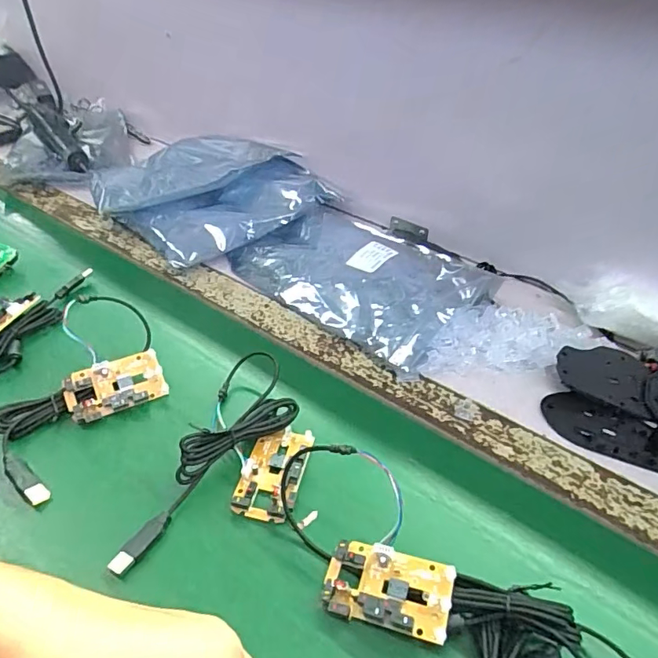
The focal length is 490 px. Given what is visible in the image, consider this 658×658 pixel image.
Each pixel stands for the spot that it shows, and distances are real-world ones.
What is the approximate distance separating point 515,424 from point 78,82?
3.489 feet

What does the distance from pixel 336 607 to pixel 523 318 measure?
369 millimetres

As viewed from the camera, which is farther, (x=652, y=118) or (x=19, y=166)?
(x=19, y=166)

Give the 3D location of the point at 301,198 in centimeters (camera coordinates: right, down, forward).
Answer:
(-3.8, -18.5, 69.8)

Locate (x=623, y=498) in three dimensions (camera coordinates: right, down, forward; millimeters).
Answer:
(229, 133, 384)

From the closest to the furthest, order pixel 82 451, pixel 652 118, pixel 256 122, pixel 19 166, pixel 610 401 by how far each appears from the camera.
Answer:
pixel 82 451 → pixel 610 401 → pixel 652 118 → pixel 19 166 → pixel 256 122

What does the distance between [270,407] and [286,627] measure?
0.163 meters

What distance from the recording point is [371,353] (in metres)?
0.492

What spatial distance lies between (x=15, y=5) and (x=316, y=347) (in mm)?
1172

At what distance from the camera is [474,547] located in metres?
0.353

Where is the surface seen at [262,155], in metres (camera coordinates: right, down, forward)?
(-0.099, -0.257, 0.732)

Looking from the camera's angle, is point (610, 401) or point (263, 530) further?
point (610, 401)

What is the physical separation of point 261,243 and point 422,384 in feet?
0.988

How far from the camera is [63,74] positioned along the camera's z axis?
1.007 metres

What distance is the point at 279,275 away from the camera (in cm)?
58.6

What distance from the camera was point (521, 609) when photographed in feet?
0.960

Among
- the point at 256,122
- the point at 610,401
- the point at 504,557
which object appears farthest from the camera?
the point at 256,122

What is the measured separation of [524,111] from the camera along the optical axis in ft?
1.985

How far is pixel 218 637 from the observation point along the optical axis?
0.232m

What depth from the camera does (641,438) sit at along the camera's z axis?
1.436 feet

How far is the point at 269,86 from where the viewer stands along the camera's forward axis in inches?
33.40

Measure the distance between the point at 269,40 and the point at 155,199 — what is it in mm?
319

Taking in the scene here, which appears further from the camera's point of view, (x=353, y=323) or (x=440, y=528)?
(x=353, y=323)
